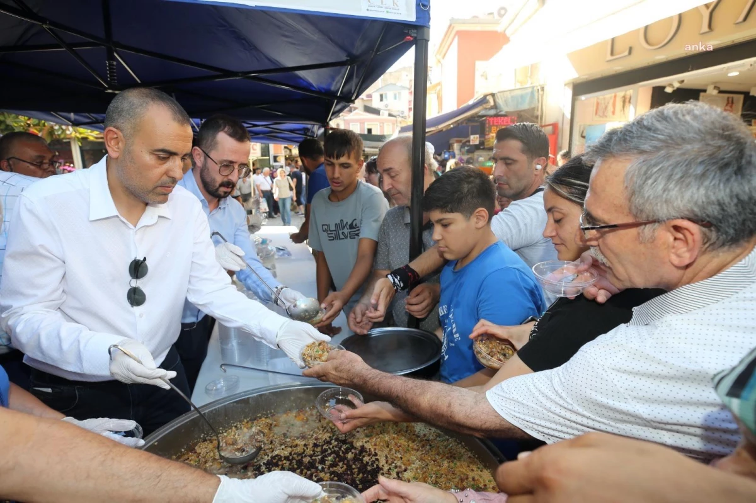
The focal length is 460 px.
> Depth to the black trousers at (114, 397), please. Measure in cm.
118.6 cm
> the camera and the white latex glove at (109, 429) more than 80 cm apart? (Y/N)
Y
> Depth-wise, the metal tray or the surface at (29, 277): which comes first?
The surface at (29, 277)
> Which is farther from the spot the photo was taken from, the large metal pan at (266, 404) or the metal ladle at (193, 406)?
The large metal pan
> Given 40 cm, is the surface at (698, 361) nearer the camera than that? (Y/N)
N
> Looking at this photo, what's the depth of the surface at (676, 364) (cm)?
62.0 cm
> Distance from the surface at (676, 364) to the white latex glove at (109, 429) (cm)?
107.8 cm
